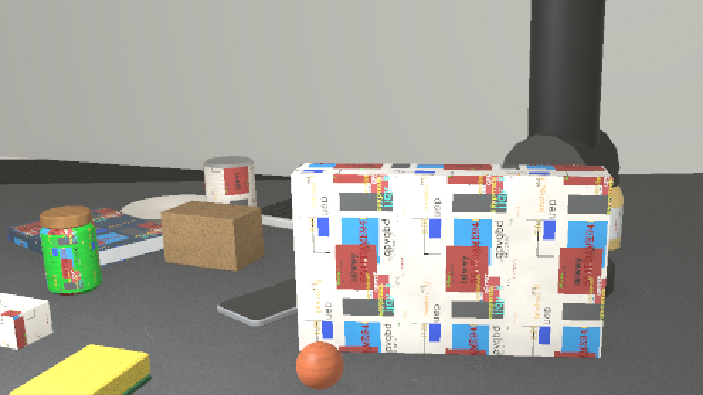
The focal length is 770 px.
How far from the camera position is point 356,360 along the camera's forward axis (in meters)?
0.743

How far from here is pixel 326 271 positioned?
2.439 feet

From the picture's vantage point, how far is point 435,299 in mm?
735

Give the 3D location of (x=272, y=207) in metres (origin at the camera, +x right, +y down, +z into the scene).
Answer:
(-0.127, 0.017, 1.261)

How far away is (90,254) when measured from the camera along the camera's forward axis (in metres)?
0.939

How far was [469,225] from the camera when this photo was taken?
71.2cm

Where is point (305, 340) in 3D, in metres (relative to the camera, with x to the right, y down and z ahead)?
(-0.046, 0.143, 0.765)

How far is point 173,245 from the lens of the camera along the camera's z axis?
3.414ft

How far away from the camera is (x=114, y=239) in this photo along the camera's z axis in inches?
42.81

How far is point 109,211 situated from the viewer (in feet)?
4.069

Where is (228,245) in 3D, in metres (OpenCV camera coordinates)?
(-0.157, 0.063, 1.003)

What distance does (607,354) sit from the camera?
2.407ft

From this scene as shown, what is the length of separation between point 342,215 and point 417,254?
0.262 feet
